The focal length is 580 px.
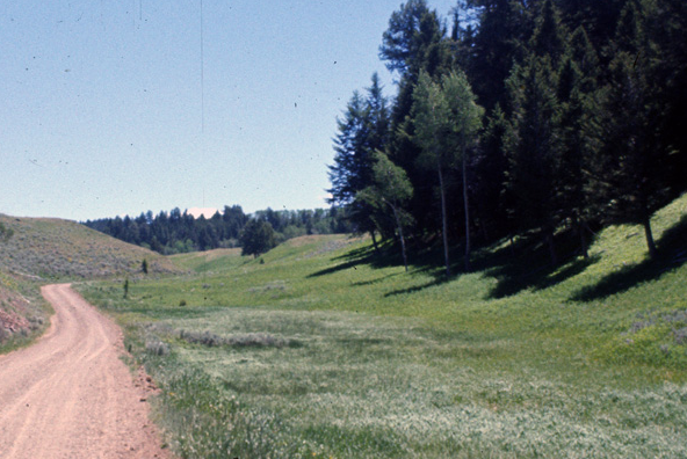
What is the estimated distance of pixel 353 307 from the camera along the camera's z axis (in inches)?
1873

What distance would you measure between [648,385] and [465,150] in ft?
131

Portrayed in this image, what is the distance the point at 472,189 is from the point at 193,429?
166 ft

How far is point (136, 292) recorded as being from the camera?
71.5 meters

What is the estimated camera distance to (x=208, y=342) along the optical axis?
97.6 ft

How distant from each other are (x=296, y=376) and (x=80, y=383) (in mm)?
7265

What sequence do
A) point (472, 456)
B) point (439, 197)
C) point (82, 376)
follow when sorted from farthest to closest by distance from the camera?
point (439, 197) → point (82, 376) → point (472, 456)

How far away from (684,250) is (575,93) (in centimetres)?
1407

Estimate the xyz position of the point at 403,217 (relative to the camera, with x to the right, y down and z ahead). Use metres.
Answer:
(5.47, -1.23, 66.65)

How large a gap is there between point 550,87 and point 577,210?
10.5 meters

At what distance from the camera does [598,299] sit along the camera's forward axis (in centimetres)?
3432

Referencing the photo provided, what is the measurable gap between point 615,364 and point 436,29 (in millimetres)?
56512

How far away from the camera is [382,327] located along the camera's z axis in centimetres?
3475

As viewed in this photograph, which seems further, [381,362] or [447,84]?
[447,84]

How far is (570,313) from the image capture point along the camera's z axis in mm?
33425

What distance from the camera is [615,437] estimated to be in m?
12.1

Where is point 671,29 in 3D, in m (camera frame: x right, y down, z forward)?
(19.09, -12.28, 42.05)

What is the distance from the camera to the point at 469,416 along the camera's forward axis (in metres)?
14.2

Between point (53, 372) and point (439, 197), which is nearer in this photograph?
point (53, 372)

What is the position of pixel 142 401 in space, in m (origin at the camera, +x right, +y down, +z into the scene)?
(-5.33, 4.56, 14.40)

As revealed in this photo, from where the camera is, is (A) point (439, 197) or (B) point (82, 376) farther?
(A) point (439, 197)

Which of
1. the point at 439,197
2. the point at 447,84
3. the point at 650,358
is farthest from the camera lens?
the point at 439,197

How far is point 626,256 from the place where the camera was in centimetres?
4123
